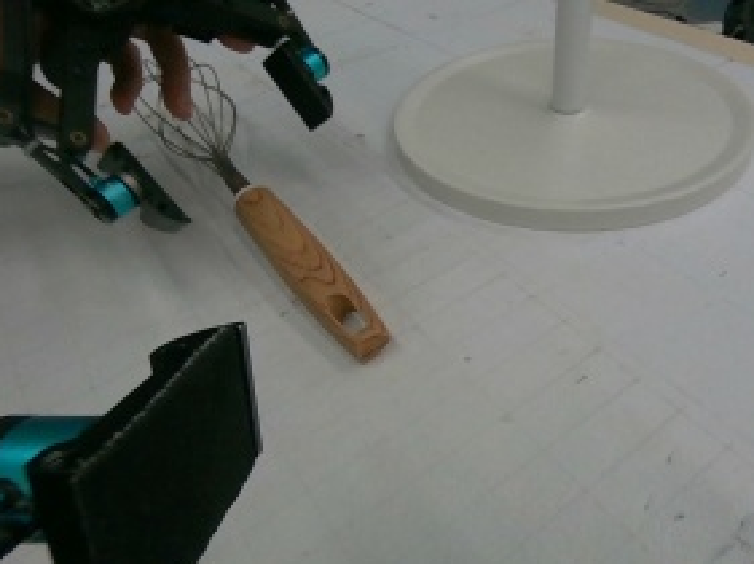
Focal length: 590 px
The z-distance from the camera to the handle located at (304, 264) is 0.250 m.
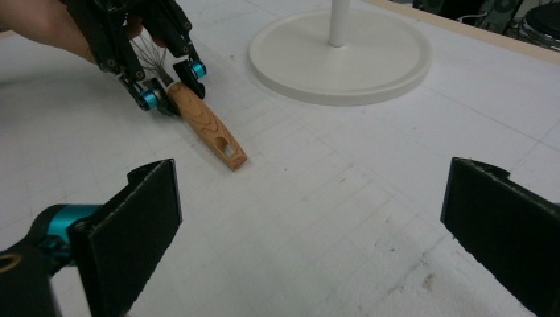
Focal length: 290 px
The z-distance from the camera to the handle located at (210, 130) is 0.238 m.
